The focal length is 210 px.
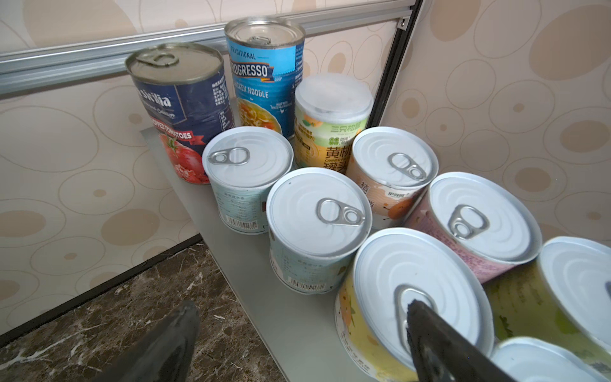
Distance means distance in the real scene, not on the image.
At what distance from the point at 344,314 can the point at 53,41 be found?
426 mm

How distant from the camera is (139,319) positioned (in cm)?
45.8

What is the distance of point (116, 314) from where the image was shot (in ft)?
1.513

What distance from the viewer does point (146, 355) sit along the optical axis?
0.064m

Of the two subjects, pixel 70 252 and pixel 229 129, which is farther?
pixel 70 252

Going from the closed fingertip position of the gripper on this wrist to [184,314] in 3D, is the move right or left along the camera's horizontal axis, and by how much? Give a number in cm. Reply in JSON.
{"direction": "left", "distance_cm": 4.5}

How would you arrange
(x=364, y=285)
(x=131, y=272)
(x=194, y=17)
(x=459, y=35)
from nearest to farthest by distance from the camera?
(x=364, y=285)
(x=194, y=17)
(x=459, y=35)
(x=131, y=272)

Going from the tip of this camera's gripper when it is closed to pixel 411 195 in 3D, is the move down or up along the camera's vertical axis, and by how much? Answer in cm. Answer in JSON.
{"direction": "up", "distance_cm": 4.7}

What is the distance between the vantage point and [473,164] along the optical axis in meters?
0.580

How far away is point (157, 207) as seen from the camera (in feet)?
1.614

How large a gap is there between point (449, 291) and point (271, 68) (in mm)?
227

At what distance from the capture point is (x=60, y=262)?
0.432m

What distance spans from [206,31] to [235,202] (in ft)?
0.964

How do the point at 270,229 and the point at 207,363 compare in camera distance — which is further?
the point at 207,363

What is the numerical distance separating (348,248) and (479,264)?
0.088 meters

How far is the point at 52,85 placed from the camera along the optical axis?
283 millimetres

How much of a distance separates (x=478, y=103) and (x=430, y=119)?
12.0 centimetres

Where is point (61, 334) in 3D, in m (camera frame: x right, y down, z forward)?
(-0.493, 0.274, 0.435)

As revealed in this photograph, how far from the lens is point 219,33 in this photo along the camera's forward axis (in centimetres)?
33.5

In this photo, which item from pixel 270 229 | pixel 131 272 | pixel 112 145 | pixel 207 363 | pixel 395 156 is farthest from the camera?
pixel 131 272

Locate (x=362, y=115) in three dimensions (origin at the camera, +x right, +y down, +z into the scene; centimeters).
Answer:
(5.5, -6.3, 19.4)

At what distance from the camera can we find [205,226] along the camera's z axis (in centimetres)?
20.8

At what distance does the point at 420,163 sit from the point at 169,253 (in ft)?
2.022

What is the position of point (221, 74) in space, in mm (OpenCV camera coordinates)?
(-70, -93, 183)

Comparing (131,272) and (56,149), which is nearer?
(56,149)

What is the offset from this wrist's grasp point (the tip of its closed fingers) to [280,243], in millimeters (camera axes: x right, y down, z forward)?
(-13, -19, 44)

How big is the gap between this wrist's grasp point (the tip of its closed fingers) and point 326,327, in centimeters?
8.3
